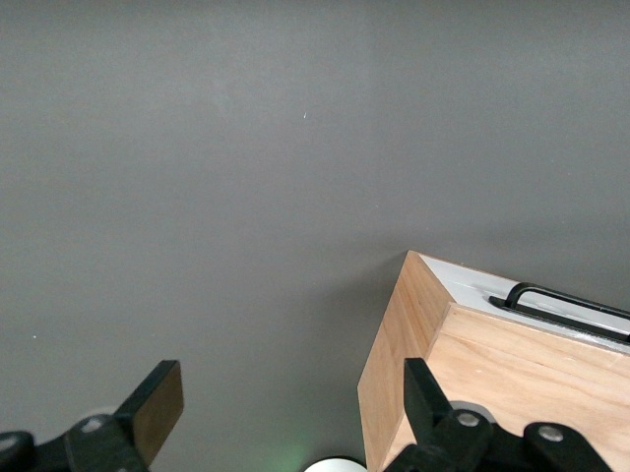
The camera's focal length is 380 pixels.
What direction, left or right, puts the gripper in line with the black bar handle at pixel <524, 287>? Right.
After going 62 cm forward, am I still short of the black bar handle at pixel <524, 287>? No.
